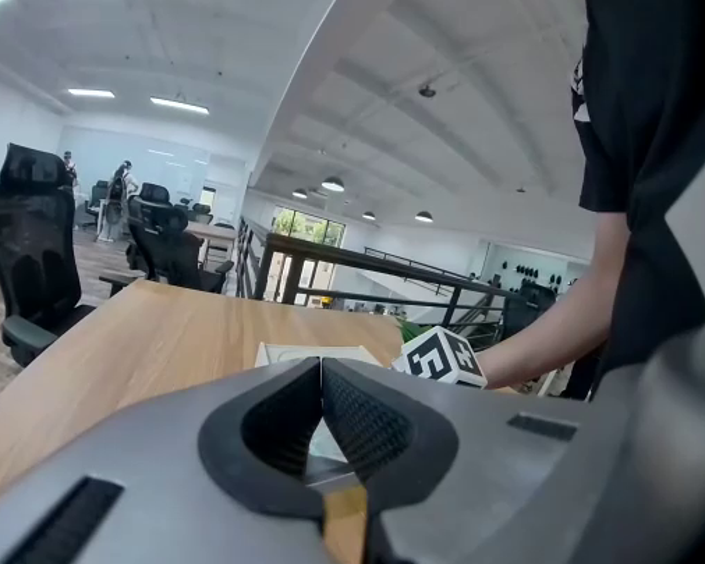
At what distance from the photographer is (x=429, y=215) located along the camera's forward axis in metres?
5.960

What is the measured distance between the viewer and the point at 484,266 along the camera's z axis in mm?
6271

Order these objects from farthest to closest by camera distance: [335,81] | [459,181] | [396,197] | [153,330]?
[396,197] → [459,181] → [335,81] → [153,330]

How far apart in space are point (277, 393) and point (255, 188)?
21.372ft

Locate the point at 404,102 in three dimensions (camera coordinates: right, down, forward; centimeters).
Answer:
(105.1, -316.9, 299.0)

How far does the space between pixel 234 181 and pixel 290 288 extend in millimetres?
4833

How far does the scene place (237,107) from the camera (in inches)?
132.98

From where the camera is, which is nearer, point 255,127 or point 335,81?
point 335,81

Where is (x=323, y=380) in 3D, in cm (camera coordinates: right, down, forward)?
(-1.4, 5.3, 10.7)

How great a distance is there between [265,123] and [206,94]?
153.8 cm

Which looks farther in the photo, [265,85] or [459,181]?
[459,181]

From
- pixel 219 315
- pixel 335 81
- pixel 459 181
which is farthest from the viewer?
pixel 459 181

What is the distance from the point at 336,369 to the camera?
10.2cm

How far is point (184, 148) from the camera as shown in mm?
3308

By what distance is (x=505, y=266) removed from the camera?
19.465 ft

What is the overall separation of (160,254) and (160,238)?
14.0cm

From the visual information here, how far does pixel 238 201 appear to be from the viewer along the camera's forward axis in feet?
14.471

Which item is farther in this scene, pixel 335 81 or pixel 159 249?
pixel 335 81

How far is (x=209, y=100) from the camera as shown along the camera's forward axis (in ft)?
9.994

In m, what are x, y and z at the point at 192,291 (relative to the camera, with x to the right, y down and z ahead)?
(-0.569, 0.049, 0.633)

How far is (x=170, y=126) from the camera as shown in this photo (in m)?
2.934

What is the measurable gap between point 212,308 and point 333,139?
18.300 ft

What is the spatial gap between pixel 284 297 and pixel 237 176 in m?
4.867
